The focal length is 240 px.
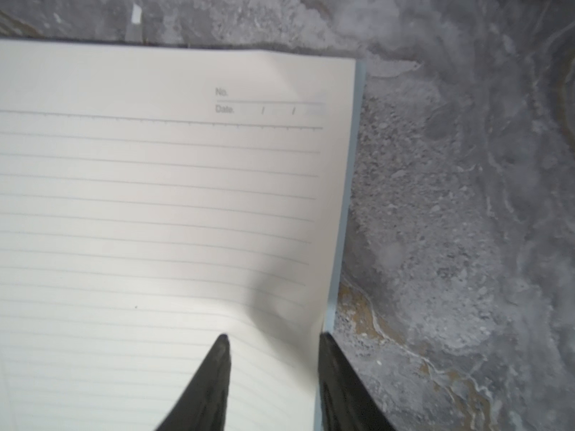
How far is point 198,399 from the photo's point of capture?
0.064 meters

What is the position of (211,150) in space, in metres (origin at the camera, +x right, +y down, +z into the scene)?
(-0.033, -0.026, 0.103)

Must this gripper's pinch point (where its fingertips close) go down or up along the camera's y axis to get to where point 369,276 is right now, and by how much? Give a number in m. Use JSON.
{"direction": "up", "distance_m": 0.022}

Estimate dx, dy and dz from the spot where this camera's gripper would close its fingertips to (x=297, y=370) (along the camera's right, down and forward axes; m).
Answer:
(0.009, 0.027, 0.034)

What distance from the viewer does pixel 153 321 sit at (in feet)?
0.389

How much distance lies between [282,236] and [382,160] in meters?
0.055

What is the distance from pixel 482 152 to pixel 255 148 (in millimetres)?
98

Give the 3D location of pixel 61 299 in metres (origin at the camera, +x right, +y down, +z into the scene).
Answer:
(-0.112, 0.039, 0.115)

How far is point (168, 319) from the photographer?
0.119m

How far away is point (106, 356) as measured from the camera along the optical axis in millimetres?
122

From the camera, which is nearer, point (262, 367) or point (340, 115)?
point (340, 115)

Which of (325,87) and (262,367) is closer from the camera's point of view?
(325,87)

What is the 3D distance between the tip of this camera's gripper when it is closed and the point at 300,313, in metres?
0.029

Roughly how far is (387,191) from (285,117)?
2.15 inches

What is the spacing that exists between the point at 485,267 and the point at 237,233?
0.118 m

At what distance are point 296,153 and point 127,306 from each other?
0.352 ft

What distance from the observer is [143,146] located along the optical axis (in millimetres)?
101

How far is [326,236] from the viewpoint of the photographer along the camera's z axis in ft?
0.376

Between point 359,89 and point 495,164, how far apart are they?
6.7cm

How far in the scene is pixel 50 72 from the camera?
0.309 ft

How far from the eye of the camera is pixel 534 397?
0.443 ft

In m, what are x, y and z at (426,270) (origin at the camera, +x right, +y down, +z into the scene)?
(0.066, 0.024, 0.119)

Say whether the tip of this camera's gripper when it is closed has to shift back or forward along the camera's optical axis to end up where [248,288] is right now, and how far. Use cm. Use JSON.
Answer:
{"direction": "forward", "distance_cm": 2.3}

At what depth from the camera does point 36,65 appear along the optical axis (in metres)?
0.094
